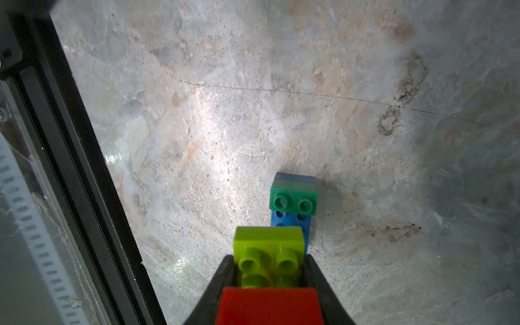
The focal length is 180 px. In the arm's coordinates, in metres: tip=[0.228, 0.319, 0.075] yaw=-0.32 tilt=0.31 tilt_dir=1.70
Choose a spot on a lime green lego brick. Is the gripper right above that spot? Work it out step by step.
Lime green lego brick: at (268, 248)
Spot straight below the gripper: (264, 265)
Offset right in the image ~ 0.004 m
Offset up in the image ~ 0.018 m
Image right, in the arm's axes = (cos(yaw), sin(yaw)) = (cos(-0.32), sin(-0.32)) = (0.949, -0.315)
Image up, in the arm's axes = (-sin(yaw), cos(yaw)) = (0.315, 0.949)
Move = offset right * image right + offset up * image up = 0.004 * (0.949, -0.315) + 0.018 * (0.315, 0.949) = (0.009, 0.016) m
Target = tip + move = (0.228, 0.319) + (0.009, 0.016) = (0.237, 0.335) m
Length of the move = sqrt(0.009**2 + 0.016**2) = 0.018 m
Lined up (within 0.02 m)? 0.018 < 0.02, so yes
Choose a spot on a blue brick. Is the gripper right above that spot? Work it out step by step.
Blue brick: at (284, 176)
Spot straight below the gripper: (264, 265)
Offset right in the image ~ 0.009 m
Offset up in the image ~ 0.028 m
Image right, in the arm's axes = (cos(yaw), sin(yaw)) = (cos(-0.32), sin(-0.32)) = (0.949, -0.315)
Image up, in the arm's axes = (-sin(yaw), cos(yaw)) = (0.315, 0.949)
Move = offset right * image right + offset up * image up = 0.009 * (0.949, -0.315) + 0.028 * (0.315, 0.949) = (0.017, 0.024) m
Target = tip + move = (0.228, 0.319) + (0.017, 0.024) = (0.245, 0.343) m
Length of the move = sqrt(0.017**2 + 0.024**2) = 0.029 m
Lined up (within 0.02 m)? 0.029 >= 0.02, so no
